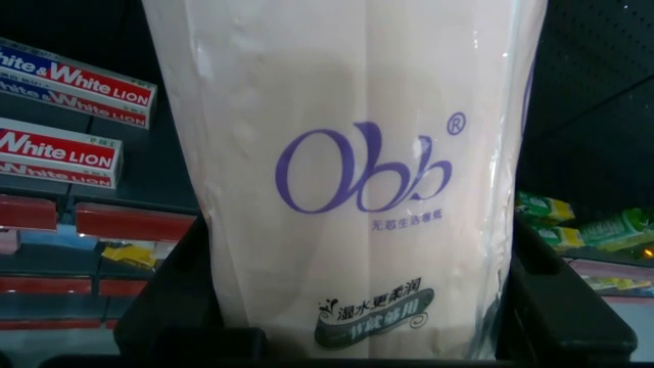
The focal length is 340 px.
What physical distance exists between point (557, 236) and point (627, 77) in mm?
358

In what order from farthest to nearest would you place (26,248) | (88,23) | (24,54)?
(26,248) > (88,23) > (24,54)

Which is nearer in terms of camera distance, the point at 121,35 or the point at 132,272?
the point at 121,35

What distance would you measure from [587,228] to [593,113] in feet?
0.915

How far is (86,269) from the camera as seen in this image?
0.656m

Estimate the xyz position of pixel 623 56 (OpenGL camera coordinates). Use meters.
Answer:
(0.561, 0.241, -0.632)

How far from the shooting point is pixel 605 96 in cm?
72.4

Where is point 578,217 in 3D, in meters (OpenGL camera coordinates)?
(0.538, -0.069, -0.713)

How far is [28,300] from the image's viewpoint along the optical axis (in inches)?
35.23

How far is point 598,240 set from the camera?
68.0 cm

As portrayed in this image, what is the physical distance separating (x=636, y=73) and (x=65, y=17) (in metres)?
0.972

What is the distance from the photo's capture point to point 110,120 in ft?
1.224

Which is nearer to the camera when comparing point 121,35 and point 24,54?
point 24,54

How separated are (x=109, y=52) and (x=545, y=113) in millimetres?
857

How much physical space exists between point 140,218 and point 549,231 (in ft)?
2.249

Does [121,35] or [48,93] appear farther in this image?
[121,35]

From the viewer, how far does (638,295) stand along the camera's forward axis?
54.40 inches

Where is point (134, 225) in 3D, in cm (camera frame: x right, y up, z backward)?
(-20.0, -4.3, -35.3)

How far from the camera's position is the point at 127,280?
68.6 cm

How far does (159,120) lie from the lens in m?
0.401

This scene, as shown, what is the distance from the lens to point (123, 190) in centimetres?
35.0

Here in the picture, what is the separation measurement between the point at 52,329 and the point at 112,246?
52.2 centimetres

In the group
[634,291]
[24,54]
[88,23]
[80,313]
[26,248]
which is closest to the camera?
[24,54]
